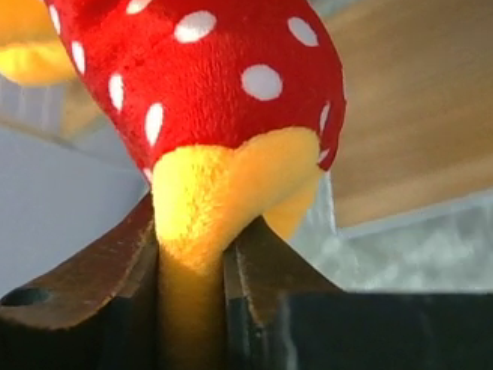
- What's the depth to the yellow leg at <191, 208> (m)? A rough figure will do.
- about 0.10 metres
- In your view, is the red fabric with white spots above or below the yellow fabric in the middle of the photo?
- The red spotted fabric is above the yellow fabric in the middle.
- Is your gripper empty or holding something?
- Holding something
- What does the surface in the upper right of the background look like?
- It is a brown, wood-like surface.
